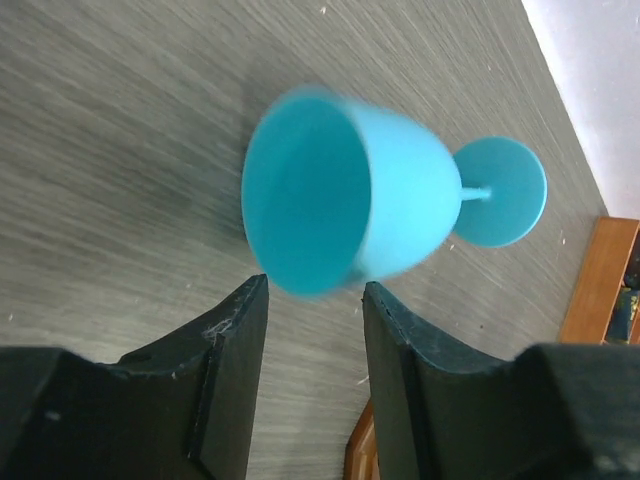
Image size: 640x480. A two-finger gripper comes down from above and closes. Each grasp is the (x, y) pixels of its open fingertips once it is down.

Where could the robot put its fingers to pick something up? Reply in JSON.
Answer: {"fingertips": [[351, 288], [380, 85]]}

